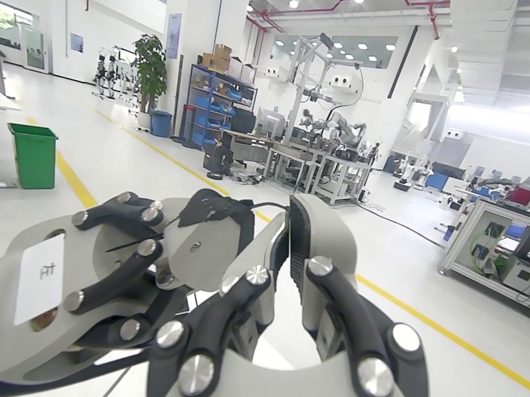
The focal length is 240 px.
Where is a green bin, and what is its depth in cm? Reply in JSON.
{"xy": [33, 141], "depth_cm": 177.7}
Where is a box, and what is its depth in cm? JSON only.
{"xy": [235, 67], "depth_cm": 454.0}
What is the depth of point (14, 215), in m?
1.579
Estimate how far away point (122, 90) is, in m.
5.712
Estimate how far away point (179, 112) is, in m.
4.674
